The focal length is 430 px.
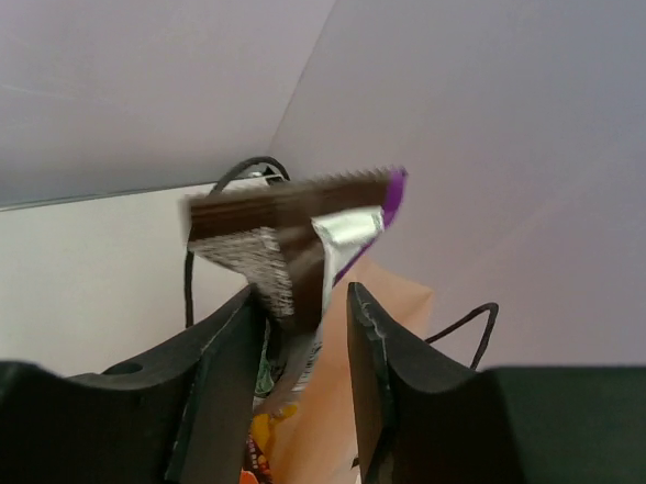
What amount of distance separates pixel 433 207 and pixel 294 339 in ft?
1.477

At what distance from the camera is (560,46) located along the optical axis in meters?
0.401

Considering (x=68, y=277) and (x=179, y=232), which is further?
(x=179, y=232)

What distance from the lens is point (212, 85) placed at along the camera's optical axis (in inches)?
22.68

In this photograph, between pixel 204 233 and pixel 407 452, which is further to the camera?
pixel 204 233

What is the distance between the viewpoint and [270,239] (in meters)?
0.106

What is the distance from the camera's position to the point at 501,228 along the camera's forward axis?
48.6 centimetres

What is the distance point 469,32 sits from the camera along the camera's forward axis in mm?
461

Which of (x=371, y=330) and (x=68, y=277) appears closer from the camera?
(x=371, y=330)

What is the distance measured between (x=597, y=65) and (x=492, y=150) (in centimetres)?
12.3

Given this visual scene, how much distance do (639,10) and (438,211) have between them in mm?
270

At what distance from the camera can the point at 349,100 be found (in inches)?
23.83

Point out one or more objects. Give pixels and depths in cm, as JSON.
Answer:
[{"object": "dark brown packet", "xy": [291, 217], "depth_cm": 10.7}]

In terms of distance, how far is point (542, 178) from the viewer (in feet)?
1.444

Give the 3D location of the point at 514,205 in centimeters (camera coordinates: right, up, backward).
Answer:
(20.9, 4.0, -46.8)

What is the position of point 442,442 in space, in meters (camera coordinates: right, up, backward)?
(0.015, -0.025, -0.052)

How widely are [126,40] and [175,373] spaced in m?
0.502

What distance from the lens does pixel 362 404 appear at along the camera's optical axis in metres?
0.108
